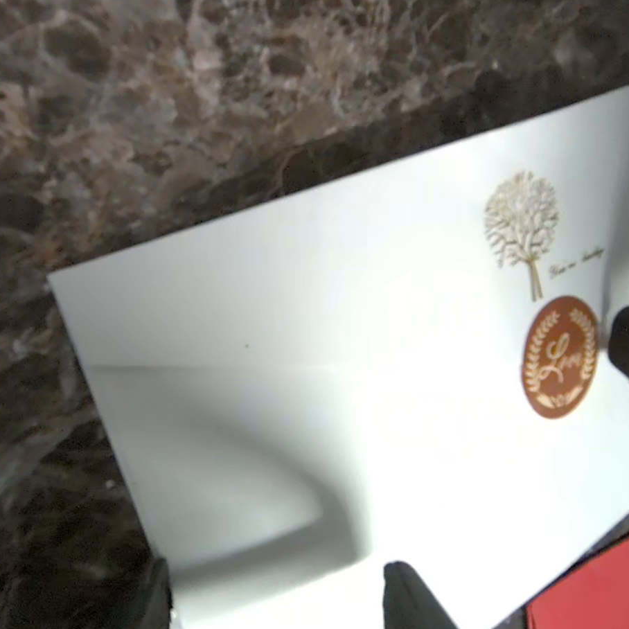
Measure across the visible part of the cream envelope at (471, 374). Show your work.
Actual size ≈ 12.1 cm
Edges: (401, 160), (542, 587)
Apparent size = sqrt((542 - 401)^2 + (587 - 160)^2) = 450 px
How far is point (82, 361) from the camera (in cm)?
8.7
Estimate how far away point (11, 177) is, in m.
0.08
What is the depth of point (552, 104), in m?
0.12
